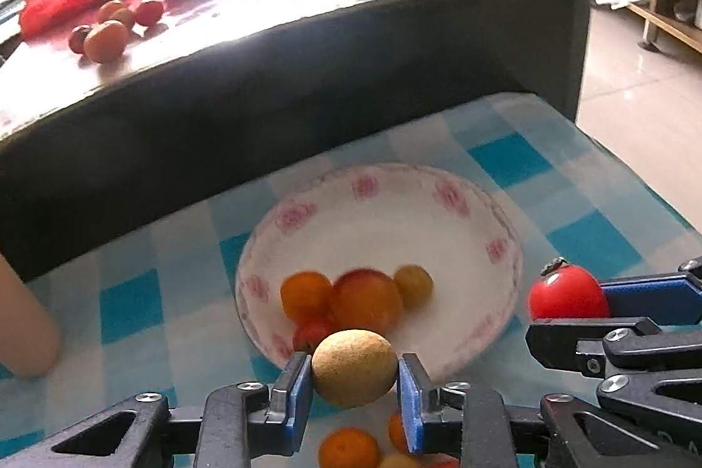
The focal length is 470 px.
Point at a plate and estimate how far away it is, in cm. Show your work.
Location: (474, 204)
Edges: (240, 257), (520, 280)
Span in the image = √((520 - 240)² + (280 - 257)²) = 281 px
True span ≈ 18.2 cm
Depth = focal length × true span / span in the image = 470 × 18.2 / 281 = 30.4 cm
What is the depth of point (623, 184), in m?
0.35
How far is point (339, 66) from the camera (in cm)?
35.1
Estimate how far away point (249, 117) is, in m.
0.35
